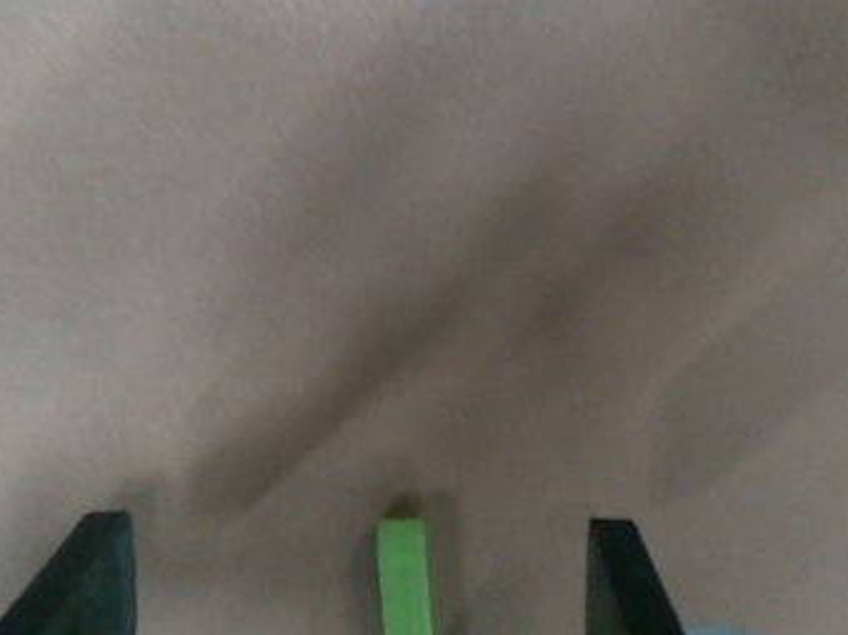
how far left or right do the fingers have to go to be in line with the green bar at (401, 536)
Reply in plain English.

6 millimetres to the right or so.

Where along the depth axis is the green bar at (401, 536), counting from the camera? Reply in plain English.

Approximately 164 millimetres.

